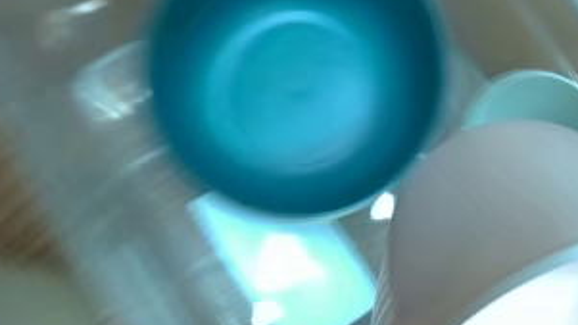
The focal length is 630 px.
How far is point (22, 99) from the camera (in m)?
0.295
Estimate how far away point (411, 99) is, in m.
0.376
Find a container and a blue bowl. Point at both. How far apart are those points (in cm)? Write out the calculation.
Container: pixel (225, 283), depth ≈ 40.3 cm
Blue bowl: pixel (298, 47), depth ≈ 40.5 cm
Offset across the image ≈ 16.0 cm
Depth offset = 40.5 - 40.3 = 0.2 cm
Straight-line distance = sqrt(offset across the image^2 + depth offset^2) = sqrt(16.0^2 + 0.2^2) = 16.0 cm
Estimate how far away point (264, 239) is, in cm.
40.9
